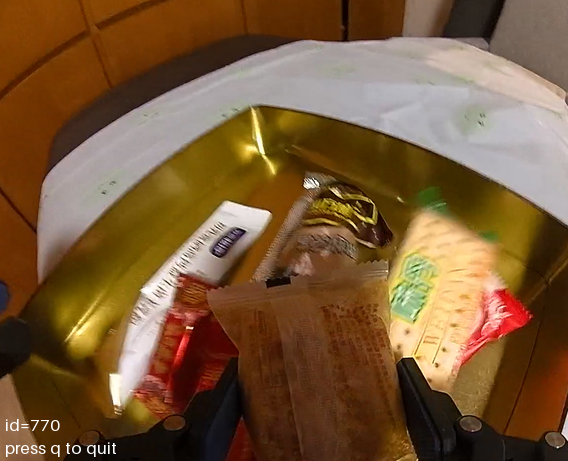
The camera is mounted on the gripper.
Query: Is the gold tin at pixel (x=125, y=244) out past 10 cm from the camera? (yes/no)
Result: Yes
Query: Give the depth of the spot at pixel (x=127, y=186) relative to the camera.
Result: Roughly 28.6 cm
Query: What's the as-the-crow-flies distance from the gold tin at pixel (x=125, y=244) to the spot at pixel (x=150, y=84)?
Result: Roughly 44.1 cm
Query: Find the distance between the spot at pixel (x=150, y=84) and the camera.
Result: Roughly 50.1 cm
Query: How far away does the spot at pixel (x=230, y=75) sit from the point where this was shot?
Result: Roughly 43.4 cm
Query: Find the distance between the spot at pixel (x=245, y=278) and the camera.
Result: Roughly 18.9 cm
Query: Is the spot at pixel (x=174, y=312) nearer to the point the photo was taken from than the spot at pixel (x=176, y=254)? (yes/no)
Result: Yes
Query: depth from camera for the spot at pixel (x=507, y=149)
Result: Roughly 24.7 cm
